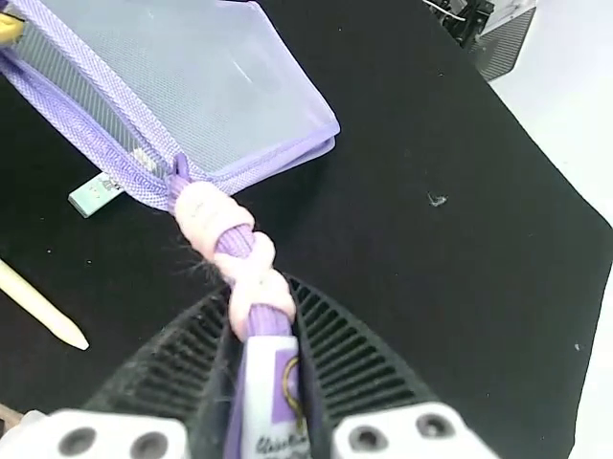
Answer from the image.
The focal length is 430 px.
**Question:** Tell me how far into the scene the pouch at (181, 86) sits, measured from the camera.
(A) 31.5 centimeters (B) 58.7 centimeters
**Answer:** A

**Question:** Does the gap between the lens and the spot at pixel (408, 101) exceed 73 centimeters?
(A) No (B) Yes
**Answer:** A

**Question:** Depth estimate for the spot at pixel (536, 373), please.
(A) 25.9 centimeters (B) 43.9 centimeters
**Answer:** B

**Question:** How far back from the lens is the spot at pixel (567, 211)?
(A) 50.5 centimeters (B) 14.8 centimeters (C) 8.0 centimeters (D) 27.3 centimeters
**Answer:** A

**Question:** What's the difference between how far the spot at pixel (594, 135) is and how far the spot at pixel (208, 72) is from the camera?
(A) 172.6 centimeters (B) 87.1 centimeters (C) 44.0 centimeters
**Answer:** C

